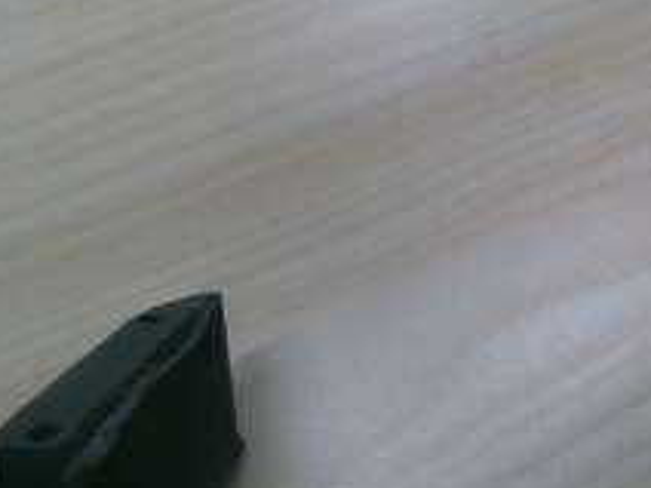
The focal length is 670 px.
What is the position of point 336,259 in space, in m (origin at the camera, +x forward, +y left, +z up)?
(0.115, -0.002, -0.003)

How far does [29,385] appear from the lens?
11.3 centimetres

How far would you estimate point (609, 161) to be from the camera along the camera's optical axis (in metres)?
0.116

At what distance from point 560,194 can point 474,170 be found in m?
0.016

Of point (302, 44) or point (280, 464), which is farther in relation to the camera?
point (302, 44)

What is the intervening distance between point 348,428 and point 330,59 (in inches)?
2.92

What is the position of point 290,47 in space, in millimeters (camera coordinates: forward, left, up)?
(140, 6, 40)

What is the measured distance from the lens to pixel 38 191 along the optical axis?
5.17 inches

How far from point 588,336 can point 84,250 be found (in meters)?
0.087

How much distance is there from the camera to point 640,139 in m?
0.117

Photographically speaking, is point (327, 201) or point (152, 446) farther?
point (327, 201)

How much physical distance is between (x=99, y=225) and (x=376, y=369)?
57 millimetres

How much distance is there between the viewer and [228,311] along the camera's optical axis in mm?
114

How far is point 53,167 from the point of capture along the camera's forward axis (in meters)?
0.134

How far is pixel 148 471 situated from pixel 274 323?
0.137 feet

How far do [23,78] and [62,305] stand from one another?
2.09 inches

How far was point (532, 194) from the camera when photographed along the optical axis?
0.378 ft

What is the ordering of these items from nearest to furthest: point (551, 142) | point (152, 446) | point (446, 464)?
point (152, 446), point (446, 464), point (551, 142)

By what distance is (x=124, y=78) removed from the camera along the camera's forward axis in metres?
0.142

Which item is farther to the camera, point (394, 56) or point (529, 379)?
point (394, 56)

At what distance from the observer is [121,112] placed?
0.452ft

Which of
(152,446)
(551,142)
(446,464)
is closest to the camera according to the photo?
(152,446)

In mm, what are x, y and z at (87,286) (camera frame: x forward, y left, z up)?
(120, 39, -8)
